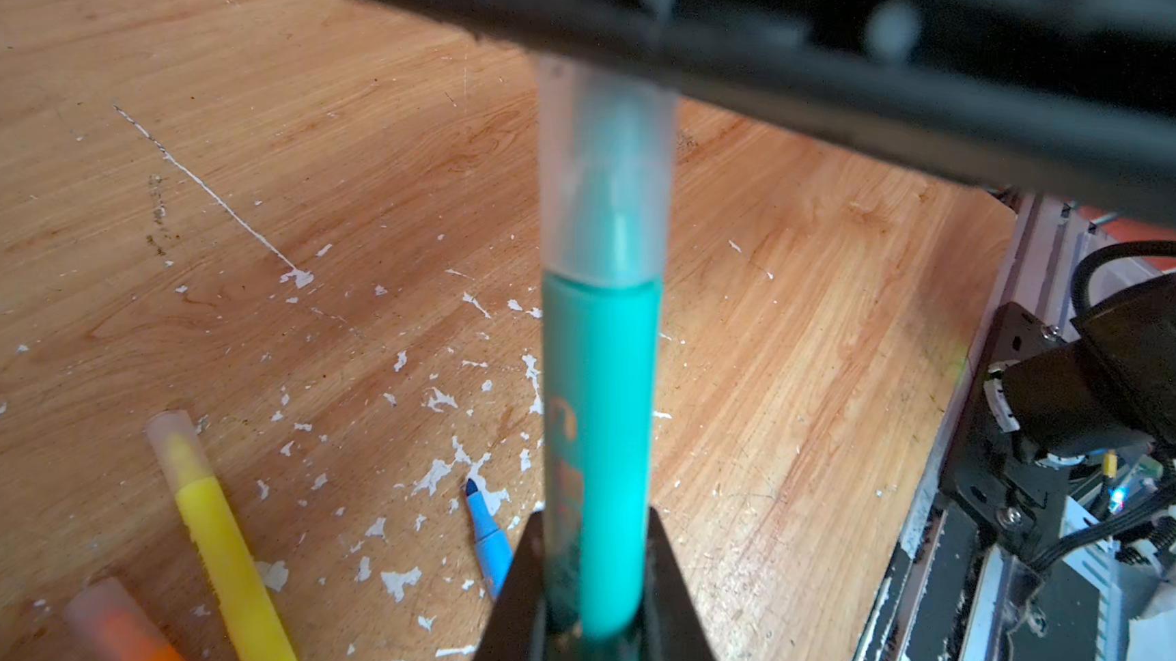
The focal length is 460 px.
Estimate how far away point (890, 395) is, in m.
0.32
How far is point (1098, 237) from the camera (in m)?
0.48
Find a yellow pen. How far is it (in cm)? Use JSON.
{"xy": [260, 641], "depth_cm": 18.1}
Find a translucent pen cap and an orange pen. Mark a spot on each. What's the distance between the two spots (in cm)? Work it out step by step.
Translucent pen cap: at (169, 431), depth ~ 20.6 cm
Orange pen: at (105, 616), depth ~ 17.8 cm
Difference across the image ~ 5.8 cm
Depth difference = 20.6 - 17.8 = 2.8 cm
Straight-line distance = sqrt(difference across the image**2 + depth difference**2) = sqrt(5.8**2 + 2.8**2) = 6.4 cm
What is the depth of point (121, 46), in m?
0.32
